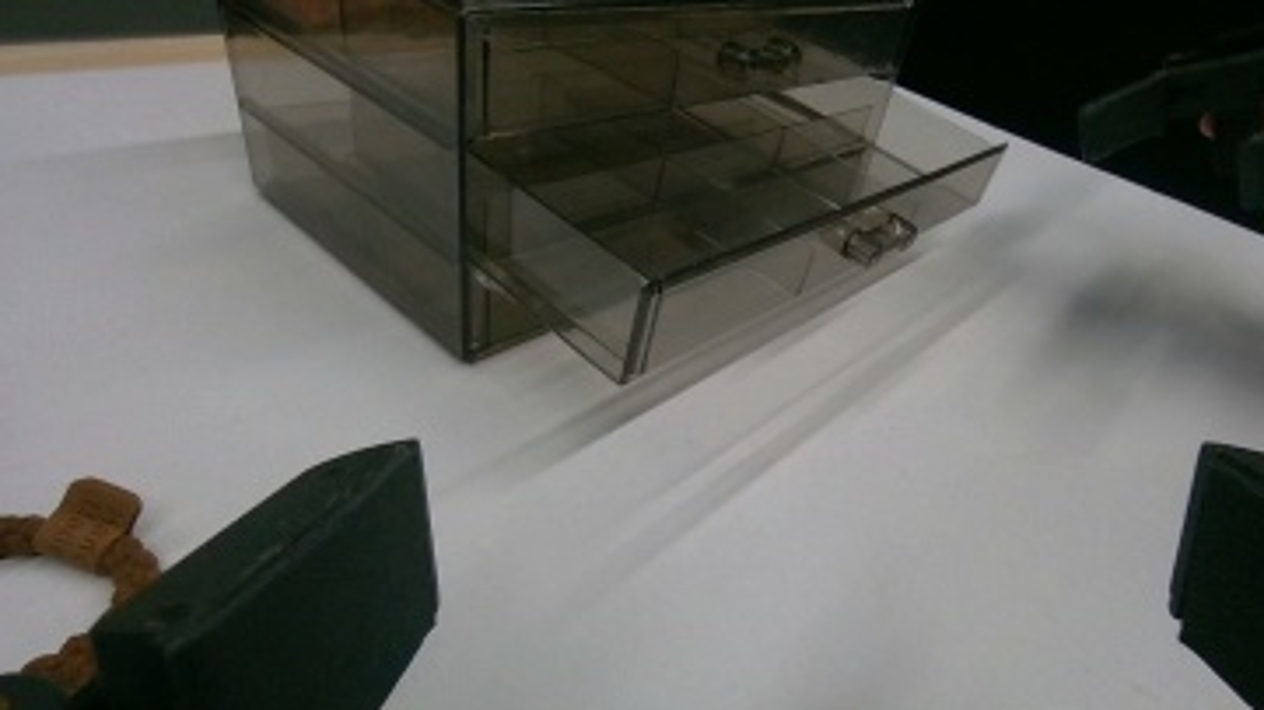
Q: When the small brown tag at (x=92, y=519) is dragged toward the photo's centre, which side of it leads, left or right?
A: right
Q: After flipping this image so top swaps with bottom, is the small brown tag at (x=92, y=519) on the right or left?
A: left
